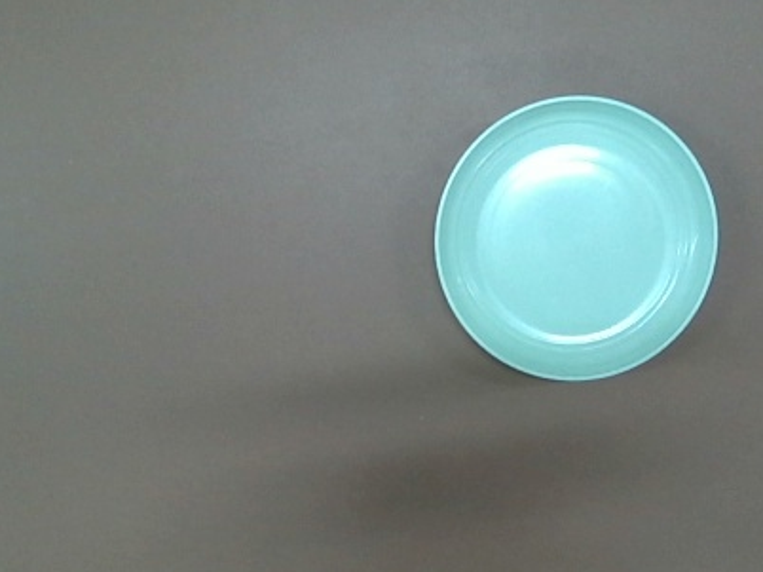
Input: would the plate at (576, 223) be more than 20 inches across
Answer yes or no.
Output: No
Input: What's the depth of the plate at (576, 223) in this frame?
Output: 0.529 metres
